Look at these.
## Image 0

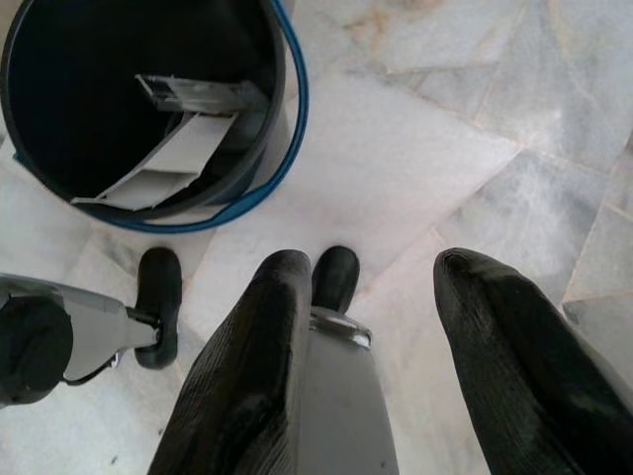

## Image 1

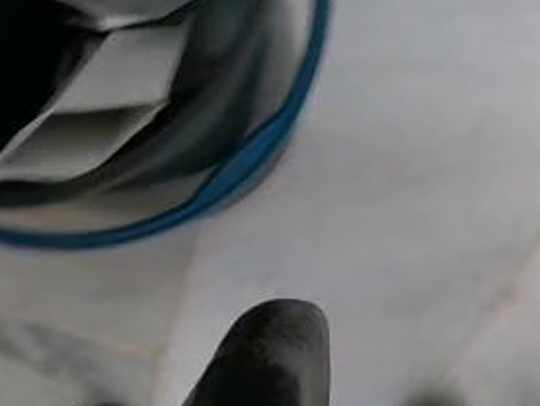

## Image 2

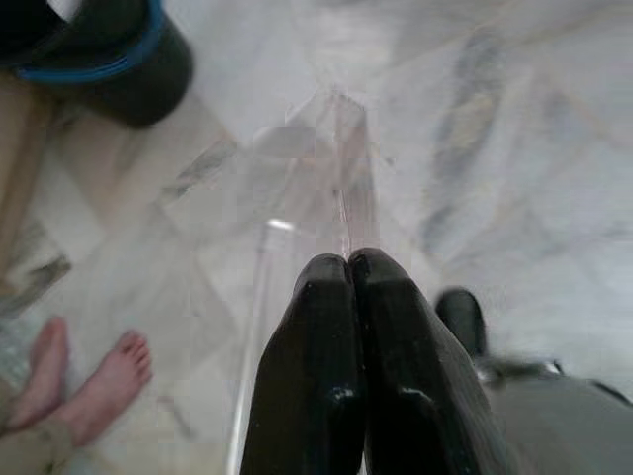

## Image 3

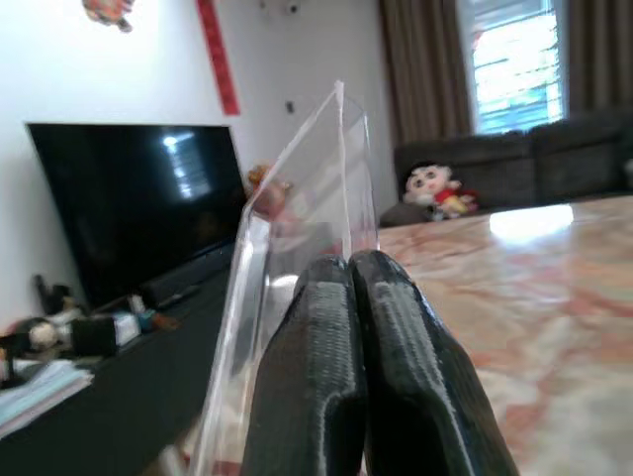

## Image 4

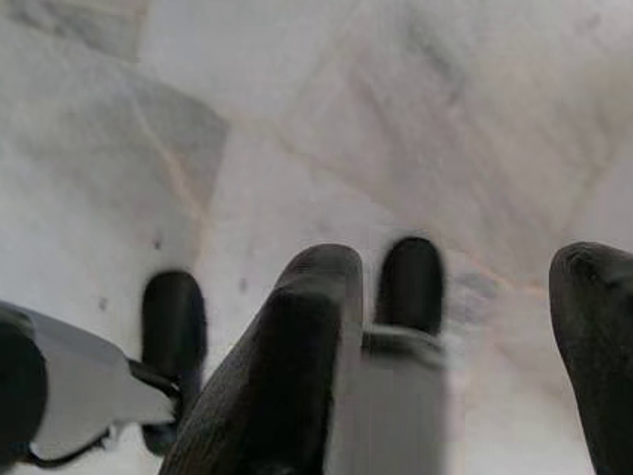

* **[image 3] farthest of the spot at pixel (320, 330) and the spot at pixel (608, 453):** the spot at pixel (608, 453)
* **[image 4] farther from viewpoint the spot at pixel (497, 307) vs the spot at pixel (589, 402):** the spot at pixel (497, 307)
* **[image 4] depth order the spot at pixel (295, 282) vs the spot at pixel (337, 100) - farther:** the spot at pixel (337, 100)
